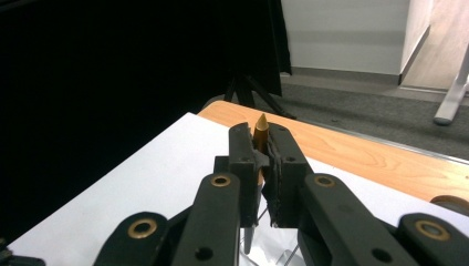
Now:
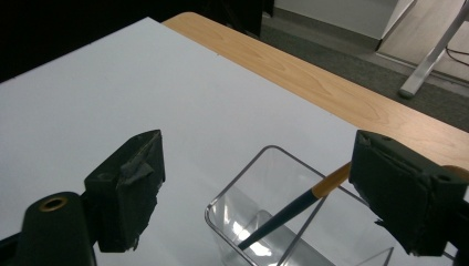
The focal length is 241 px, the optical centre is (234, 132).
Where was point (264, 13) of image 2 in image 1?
[284, 74]
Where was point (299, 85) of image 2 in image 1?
[308, 146]
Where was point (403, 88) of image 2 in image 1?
[437, 115]
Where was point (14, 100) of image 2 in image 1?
[108, 191]
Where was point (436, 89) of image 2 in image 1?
out of view
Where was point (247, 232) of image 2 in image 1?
out of view
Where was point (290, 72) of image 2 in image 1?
[300, 136]
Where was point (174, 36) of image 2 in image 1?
[208, 124]
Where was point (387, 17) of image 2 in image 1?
[399, 54]
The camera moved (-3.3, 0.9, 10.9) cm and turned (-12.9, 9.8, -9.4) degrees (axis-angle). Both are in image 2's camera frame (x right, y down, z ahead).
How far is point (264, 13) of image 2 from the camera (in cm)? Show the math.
Match in image 1: (284, 74)
Lens distortion: small
Without the rotation = (284, 74) rotated by (12.9, -9.8, 9.4) degrees = (258, 21)
Disparity in y = 21 - 13 = 8 px, too small to triangulate
Depth by eye ≈ 182.5 cm
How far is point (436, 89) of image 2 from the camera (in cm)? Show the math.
Match in image 1: out of view, so can't triangulate
Depth by eye ≈ 128.9 cm
